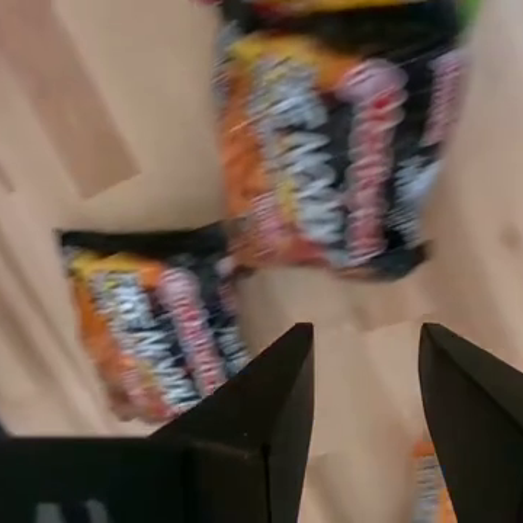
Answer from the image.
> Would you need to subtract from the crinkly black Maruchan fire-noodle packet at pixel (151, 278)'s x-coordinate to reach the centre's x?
no
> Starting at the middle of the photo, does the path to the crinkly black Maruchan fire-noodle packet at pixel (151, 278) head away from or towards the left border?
towards
